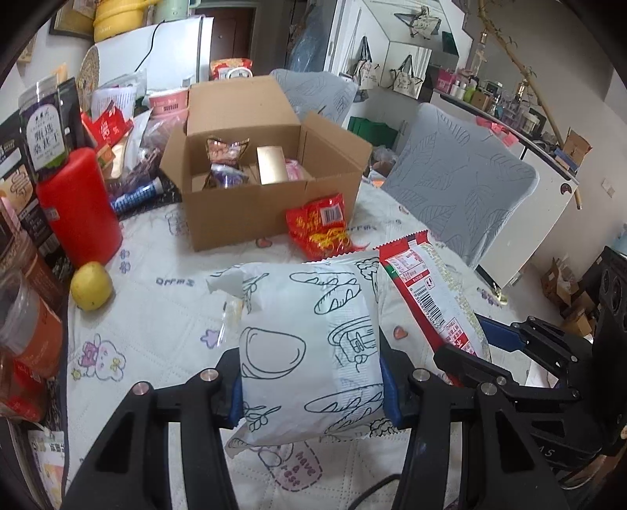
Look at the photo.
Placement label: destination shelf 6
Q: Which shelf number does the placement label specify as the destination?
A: Shelf 6
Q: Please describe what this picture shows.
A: A black gripper holds a white printed packet above a cluttered table bearing an open cardboard box, snack packets, jars and a yellow fruit, with covered chairs and a counter behind.
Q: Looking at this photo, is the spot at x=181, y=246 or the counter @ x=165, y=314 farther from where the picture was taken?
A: spot at x=181, y=246
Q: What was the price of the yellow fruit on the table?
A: The price of the yellow fruit cannot be determined from the photo.
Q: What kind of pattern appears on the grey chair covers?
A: A leaf-like line pattern
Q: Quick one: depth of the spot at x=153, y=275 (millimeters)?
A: 246
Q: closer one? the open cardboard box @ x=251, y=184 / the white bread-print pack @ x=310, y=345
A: white bread-print pack
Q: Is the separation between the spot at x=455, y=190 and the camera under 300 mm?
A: No
